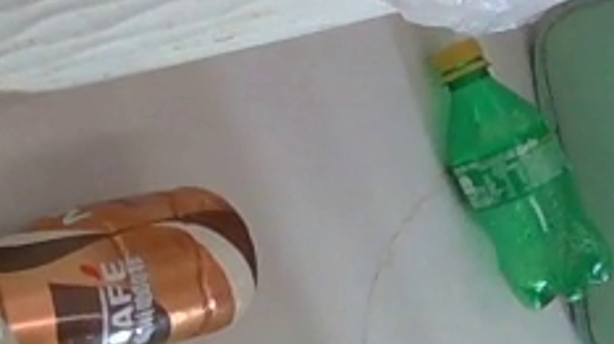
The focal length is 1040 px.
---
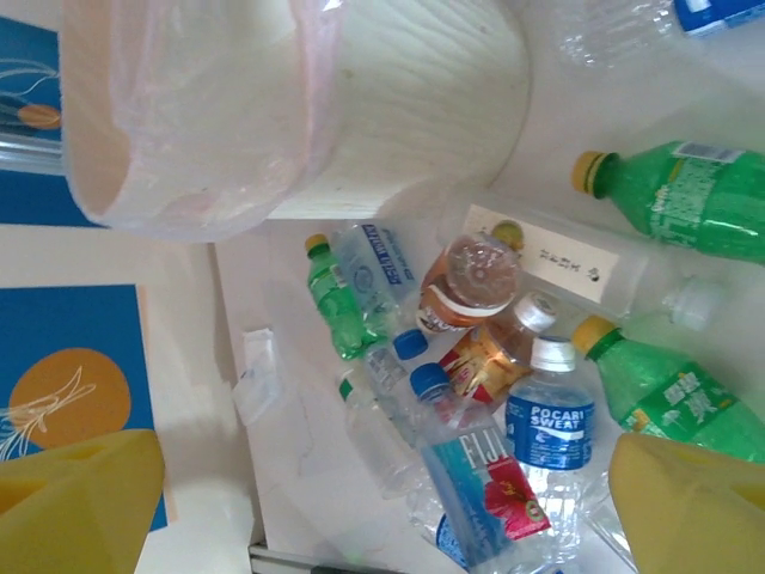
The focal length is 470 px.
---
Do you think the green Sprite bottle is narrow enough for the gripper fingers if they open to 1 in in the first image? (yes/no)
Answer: No.
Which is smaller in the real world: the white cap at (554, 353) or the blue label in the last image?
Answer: The white cap.
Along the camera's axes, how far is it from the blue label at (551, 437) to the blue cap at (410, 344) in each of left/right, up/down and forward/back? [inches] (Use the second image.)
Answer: Left 3.5 in; up 1.9 in; forward 5.2 in.
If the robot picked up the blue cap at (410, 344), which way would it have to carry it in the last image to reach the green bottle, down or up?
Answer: Up.
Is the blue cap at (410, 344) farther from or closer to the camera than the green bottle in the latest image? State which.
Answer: Farther.
